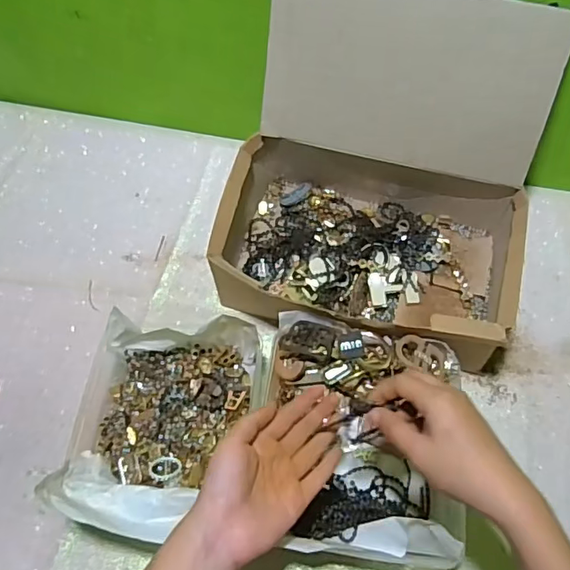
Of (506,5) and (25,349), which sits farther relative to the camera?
(25,349)

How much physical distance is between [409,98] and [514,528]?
16.93 inches

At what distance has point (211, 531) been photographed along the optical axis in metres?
0.379

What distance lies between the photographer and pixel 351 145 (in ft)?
1.975

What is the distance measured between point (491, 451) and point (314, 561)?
9.57 inches

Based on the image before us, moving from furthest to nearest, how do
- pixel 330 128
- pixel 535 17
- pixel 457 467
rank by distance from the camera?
pixel 330 128, pixel 535 17, pixel 457 467

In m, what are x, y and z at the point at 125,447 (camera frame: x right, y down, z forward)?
(-0.147, 0.151, 0.529)

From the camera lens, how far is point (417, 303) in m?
0.602

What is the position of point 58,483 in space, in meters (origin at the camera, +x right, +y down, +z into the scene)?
(-0.186, 0.164, 0.476)

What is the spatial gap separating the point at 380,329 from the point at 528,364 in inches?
7.82

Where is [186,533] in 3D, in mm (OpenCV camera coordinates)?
(-64, 168, 381)

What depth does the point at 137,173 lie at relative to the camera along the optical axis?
73.9 cm

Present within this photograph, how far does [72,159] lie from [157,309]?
269mm

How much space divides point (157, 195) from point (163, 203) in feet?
0.051

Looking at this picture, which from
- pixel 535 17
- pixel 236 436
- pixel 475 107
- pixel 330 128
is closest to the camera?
pixel 236 436

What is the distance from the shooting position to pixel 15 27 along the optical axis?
0.683m

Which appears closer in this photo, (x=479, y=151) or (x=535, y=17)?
(x=535, y=17)

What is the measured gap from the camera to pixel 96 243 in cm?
69.0

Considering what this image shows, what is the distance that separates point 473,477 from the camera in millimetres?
329

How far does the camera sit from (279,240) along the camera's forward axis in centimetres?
64.7

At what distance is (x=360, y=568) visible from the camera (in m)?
0.502

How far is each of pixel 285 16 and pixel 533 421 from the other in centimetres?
51.4

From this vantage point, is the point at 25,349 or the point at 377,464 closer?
the point at 377,464
